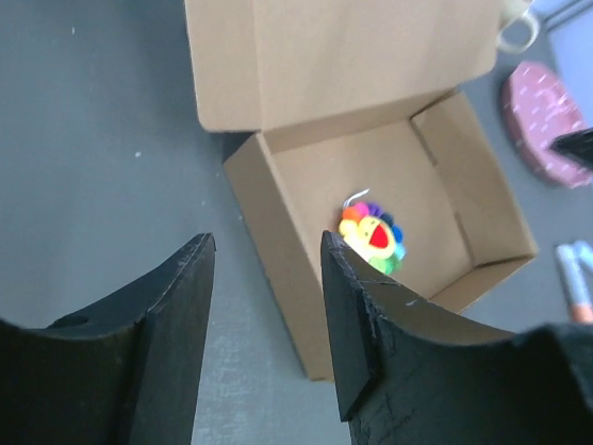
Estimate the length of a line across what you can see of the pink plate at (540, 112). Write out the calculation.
True size ≈ 18.6 cm
Edges: (517, 67), (576, 185)
Apparent size = √((576 - 517)² + (185 - 67)²) = 132 px
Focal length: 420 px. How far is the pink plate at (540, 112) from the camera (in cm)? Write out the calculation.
Depth = focal length × true size / apparent size = 420 × 18.6 / 132 = 59.2 cm
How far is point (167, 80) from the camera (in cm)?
33.6
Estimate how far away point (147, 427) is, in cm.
7.5
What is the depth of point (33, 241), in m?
0.255
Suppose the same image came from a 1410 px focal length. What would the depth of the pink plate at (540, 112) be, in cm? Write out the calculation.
Depth = focal length × true size / apparent size = 1410 × 18.6 / 132 = 198.7 cm
